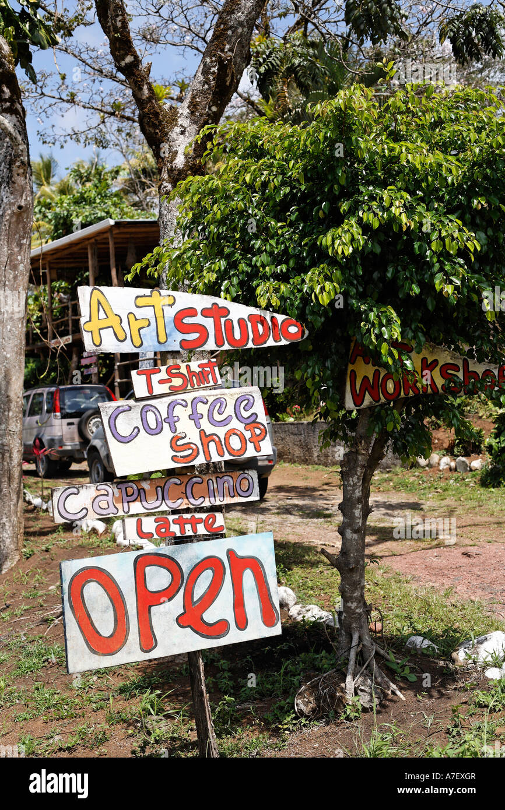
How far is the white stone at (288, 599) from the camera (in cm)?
592.6
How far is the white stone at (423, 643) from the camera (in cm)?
491.4
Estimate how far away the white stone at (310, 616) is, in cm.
551.6
